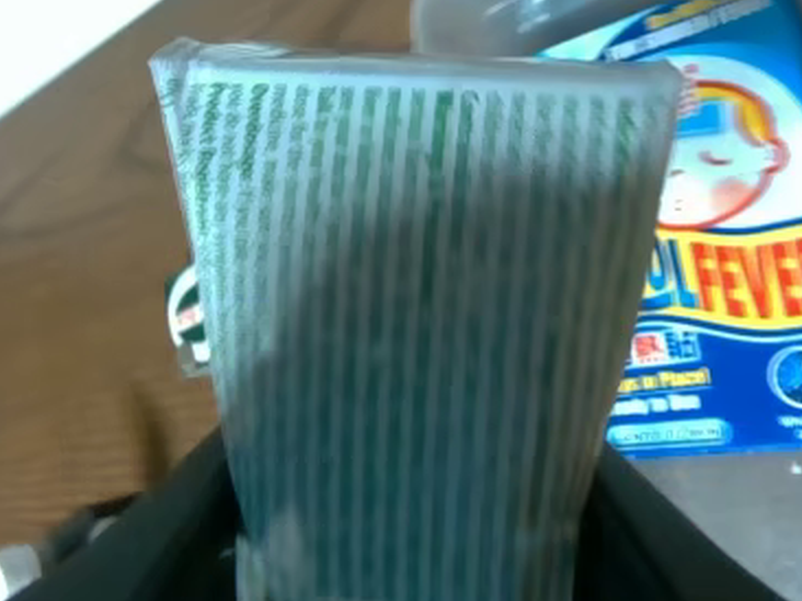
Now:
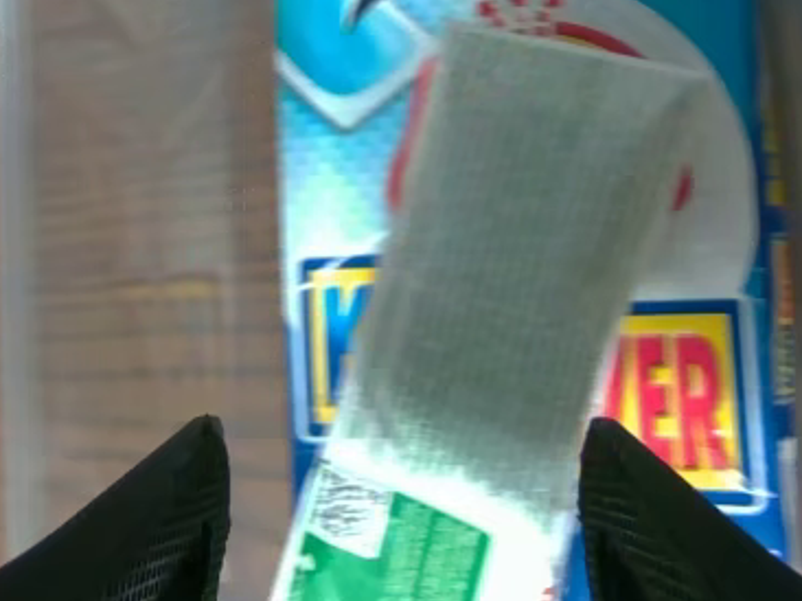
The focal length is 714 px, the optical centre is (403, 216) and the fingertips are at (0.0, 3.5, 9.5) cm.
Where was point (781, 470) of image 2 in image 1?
out of view
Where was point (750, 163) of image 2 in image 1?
out of view
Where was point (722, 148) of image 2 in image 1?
[800, 130]
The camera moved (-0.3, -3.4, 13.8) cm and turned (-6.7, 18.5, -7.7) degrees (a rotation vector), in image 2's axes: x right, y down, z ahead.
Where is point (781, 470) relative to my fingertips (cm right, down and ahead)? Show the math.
Match in image 1: out of view, so can't triangulate
Depth by eye: about 13.7 cm
Right of the camera = (x - centre x) * depth / focal length = (781 - 403) * 13.7 / 714 = 7.3 cm
Down from the camera = (y - centre y) * depth / focal length = (470 - 216) * 13.7 / 714 = 4.9 cm
Offset = (right, down, depth) - fingertips = (7.3, 4.9, 13.7) - (0.0, 3.5, 9.5) = (7.3, 1.4, 4.2) cm
Is that point where the fingertips would close? no
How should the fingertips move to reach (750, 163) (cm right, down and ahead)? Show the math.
Match in image 1: out of view, so can't triangulate
Depth by eye: about 14.0 cm
Right of the camera = (x - centre x) * depth / focal length = (750 - 403) * 14.0 / 714 = 6.8 cm
Down from the camera = (y - centre y) * depth / focal length = (163 - 216) * 14.0 / 714 = -1.0 cm
Offset = (right, down, depth) - fingertips = (6.8, -1.0, 14.0) - (0.0, 3.5, 9.5) = (6.8, -4.5, 4.5) cm
Is that point where the fingertips would close? no
